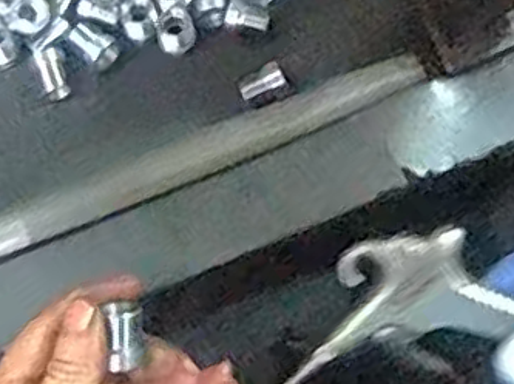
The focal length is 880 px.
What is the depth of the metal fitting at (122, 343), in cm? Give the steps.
Endpoints: (120, 299), (127, 376)
Real size ≈ 3.0 cm
Apparent size = √((127 − 120)² + (376 − 299)²) = 77 px
Distance from the camera = focal length × real size ÷ apparent size = 880 × 3.0 ÷ 77 = 34.3 cm
